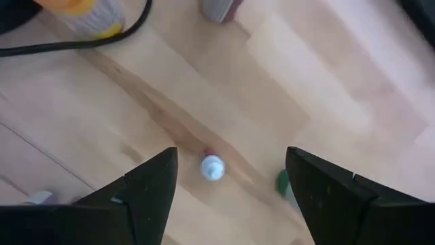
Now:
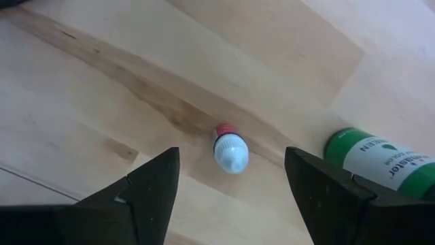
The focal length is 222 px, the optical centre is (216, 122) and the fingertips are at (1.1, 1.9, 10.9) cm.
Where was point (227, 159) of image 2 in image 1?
[210, 168]
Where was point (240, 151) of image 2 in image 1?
[219, 166]
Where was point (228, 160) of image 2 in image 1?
[210, 170]
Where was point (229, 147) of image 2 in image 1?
[212, 162]
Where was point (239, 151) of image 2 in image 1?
[218, 165]
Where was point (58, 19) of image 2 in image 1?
[116, 60]
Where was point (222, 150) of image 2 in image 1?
[208, 163]
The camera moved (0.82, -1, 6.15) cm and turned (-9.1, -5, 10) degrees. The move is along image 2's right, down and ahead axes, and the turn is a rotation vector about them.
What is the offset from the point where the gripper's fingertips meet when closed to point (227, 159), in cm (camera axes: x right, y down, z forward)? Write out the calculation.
In image 1: (210, 168)
Lens distortion: small
Without the rotation = (210, 168) rotated by (9.1, 5, -10) degrees = (234, 131)
Shift in y = 131 - 159 = -28 px
Pixels from centre = 131 - 122 = 9 px
Depth = (focal length * move down - pixels from centre * move ahead) / shift = (222 * (-1) - 9 * 6.15) / (-28) = (-222 - 55.35) / (-28) = -277.35 / (-28) = 9.9 cm
Right of the camera = (x - centre x) * depth / focal length = (227 - 216) * 9.9 / 222 = 0.5 cm
Down from the camera = (y - centre y) * depth / focal length = (159 - 122) * 9.9 / 222 = 1.7 cm
Offset = (right, down, depth) - fingertips = (0.5, 1.7, 9.9) - (1.1, 1.9, 10.9) = (-0.6, -0.2, -1.0) cm
Would closing now pinch that exact spot? yes
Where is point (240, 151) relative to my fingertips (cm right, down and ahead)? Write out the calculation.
In image 1: (219, 166)
Lens distortion: small
Without the rotation = (219, 166) rotated by (9.1, 5, -10) degrees = (243, 128)
Shift in y = 128 - 151 = -23 px
Pixels from centre = 128 - 122 = 6 px
Depth = (focal length * move down - pixels from centre * move ahead) / shift = (222 * (-1) - 6 * 6.15) / (-23) = (-222 - 36.9) / (-23) = -258.9 / (-23) = 11.3 cm
Right of the camera = (x - centre x) * depth / focal length = (240 - 216) * 11.3 / 222 = 1.2 cm
Down from the camera = (y - centre y) * depth / focal length = (151 - 122) * 11.3 / 222 = 1.5 cm
Offset = (right, down, depth) - fingertips = (1.2, 1.5, 11.3) - (1.1, 1.9, 10.9) = (0.1, -0.4, 0.4) cm
Would closing now pinch that exact spot? yes
